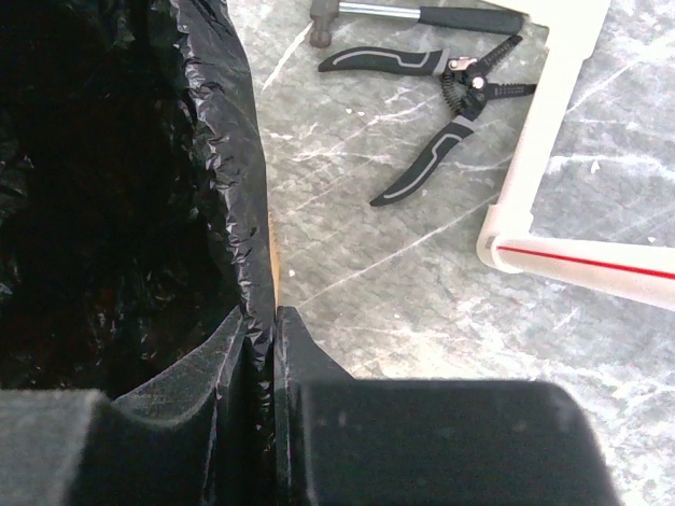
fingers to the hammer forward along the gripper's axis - 29.9 cm.
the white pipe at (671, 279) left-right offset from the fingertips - Right by 15.3 cm.
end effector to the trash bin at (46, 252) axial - 9.2 cm.
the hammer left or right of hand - Right.
